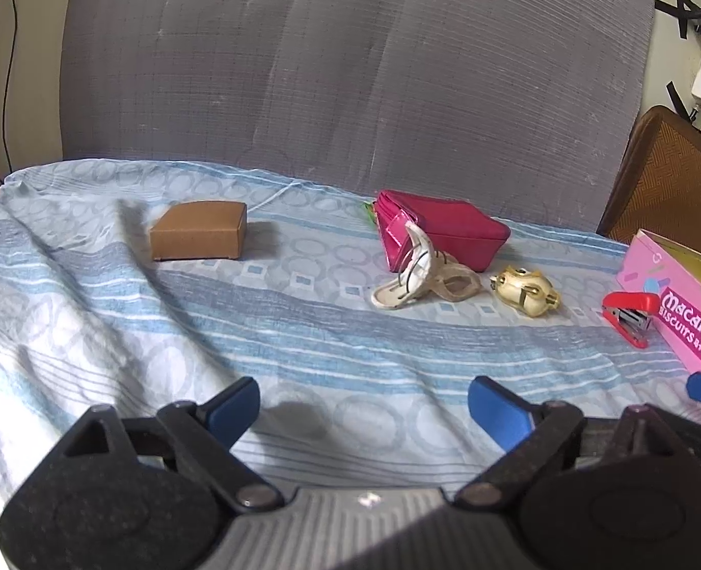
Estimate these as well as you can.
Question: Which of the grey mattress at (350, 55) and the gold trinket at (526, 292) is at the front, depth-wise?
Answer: gold trinket

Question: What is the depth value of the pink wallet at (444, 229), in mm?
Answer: 275

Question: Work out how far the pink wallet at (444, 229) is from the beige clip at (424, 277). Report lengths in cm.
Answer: 5

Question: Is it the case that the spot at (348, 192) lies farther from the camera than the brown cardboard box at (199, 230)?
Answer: yes

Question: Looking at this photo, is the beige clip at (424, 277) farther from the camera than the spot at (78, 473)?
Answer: yes

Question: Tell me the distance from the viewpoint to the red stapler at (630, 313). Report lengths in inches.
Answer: 11

